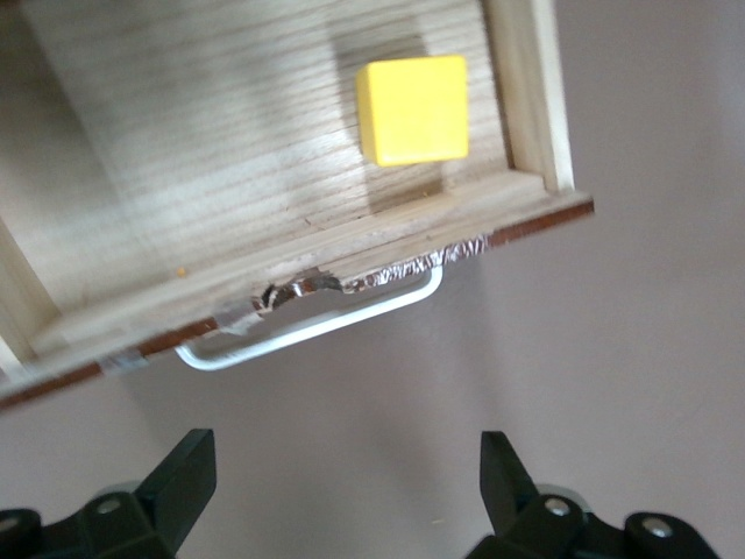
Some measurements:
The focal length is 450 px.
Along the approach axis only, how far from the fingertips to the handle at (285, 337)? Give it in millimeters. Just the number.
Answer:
115
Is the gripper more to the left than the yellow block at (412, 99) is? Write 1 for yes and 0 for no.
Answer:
1
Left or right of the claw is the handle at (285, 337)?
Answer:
left
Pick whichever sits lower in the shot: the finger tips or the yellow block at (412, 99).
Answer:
the finger tips
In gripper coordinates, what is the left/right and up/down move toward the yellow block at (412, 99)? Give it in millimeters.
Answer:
28 right and 147 up
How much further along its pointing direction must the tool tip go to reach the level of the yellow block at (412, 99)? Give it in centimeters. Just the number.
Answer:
6.9
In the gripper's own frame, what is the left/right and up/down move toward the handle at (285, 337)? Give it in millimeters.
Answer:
45 left and 20 up
